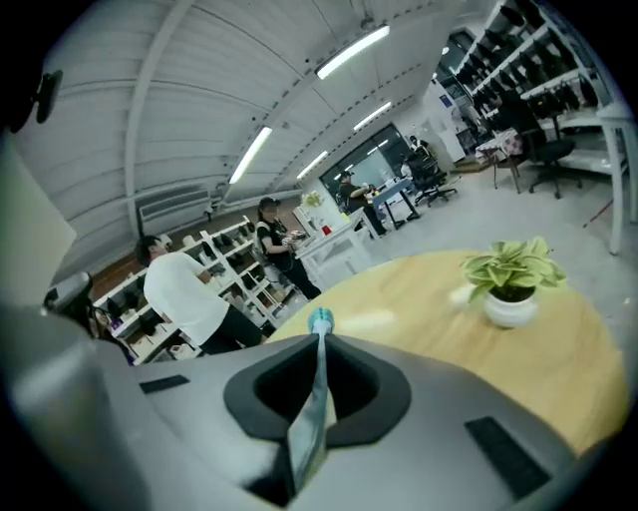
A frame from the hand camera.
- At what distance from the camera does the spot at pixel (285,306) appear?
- 273.1 centimeters.
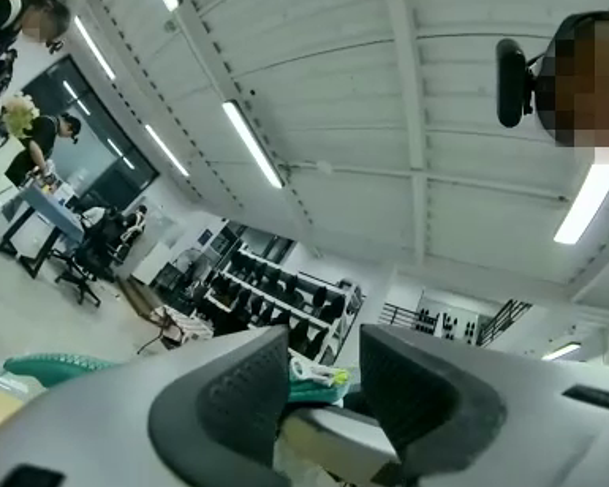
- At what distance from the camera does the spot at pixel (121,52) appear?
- 248.1 centimeters.
